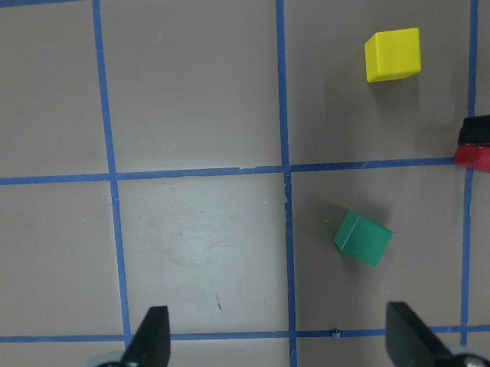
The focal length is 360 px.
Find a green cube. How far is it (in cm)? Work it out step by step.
Position in the image: (361, 238)
Endpoints: (340, 227), (384, 250)
Size in pixels = √((384 − 340)² + (250 − 227)²) = 50 px
Physical size ≈ 6.3 cm
Depth = focal length × physical size ÷ size in pixels = 360 × 6.3 ÷ 50 = 45.4 cm
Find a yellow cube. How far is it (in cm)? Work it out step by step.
Position in the image: (392, 51)
Endpoints: (365, 58), (420, 52)
Size in pixels = √((420 − 365)² + (58 − 52)²) = 55 px
Physical size ≈ 6.2 cm
Depth = focal length × physical size ÷ size in pixels = 360 × 6.2 ÷ 55 = 40.6 cm
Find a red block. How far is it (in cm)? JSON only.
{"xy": [473, 157], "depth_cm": 43.2}
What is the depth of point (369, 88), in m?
0.464
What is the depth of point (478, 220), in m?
0.484
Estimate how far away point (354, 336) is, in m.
0.515
